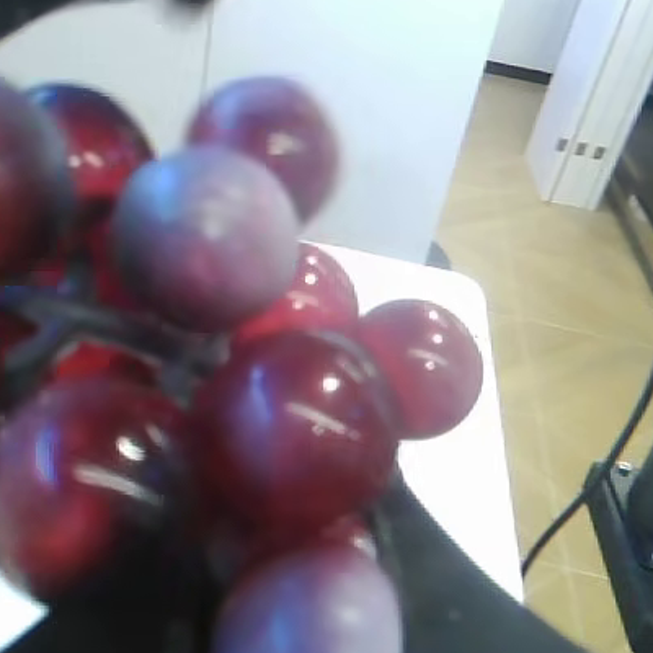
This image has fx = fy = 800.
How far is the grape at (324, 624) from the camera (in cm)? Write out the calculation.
Real size ≈ 1.7 cm
Endpoints: (217, 624), (400, 624)
Size in pixels = 400 − 217 = 183 px
Depth = focal length × real size / size in pixels = 800 × 1.7 / 183 = 7.4 cm
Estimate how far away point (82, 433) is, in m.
0.081
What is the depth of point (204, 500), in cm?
8.6
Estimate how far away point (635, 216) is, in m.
2.567
